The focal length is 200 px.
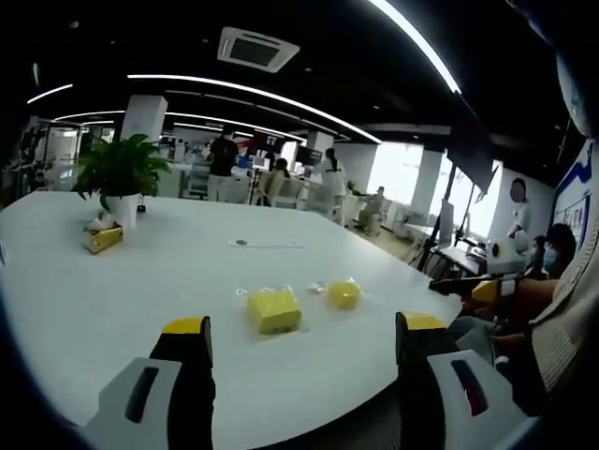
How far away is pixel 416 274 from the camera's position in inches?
29.29

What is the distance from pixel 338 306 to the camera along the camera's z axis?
44.6 cm

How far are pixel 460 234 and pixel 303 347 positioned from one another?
6.339 ft

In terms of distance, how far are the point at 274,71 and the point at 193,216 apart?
8.951 ft

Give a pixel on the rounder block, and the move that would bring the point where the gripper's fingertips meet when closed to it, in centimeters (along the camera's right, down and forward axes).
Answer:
[344, 293], offset (10.2, 11.2, 32.2)

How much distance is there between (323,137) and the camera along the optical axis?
250.18 inches

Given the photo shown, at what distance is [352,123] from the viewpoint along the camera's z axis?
16.113 ft

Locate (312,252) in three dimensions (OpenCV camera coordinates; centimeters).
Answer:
(3.3, 10.2, 73.9)

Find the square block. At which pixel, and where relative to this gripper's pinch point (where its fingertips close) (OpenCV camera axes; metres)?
[272,310], offset (-0.052, 0.103, 0.207)

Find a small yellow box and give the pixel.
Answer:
(101, 239)

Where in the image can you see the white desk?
[112, 281]

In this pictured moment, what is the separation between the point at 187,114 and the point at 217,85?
192.6cm

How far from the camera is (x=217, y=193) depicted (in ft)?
9.281

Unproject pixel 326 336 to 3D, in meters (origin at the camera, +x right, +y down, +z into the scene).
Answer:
(0.045, 0.217, 0.345)

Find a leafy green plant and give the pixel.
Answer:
[120,169]

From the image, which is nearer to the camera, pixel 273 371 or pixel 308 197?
pixel 273 371

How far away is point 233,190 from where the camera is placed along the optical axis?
3.107 metres

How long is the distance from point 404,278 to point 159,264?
81.3cm

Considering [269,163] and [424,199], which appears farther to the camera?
[424,199]

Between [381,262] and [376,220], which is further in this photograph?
[376,220]

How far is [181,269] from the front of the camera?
0.421m

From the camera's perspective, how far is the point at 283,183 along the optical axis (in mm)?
2850
